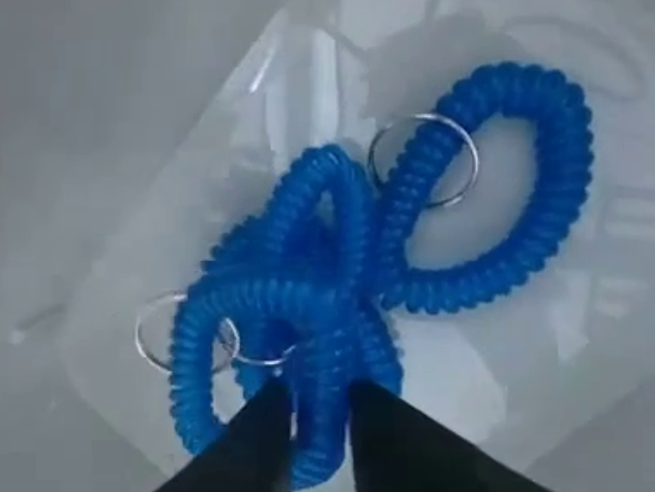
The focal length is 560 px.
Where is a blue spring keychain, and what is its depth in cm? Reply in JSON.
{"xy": [300, 275], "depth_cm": 11.2}
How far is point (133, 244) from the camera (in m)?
0.153
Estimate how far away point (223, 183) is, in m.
0.141
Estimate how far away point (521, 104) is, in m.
0.113
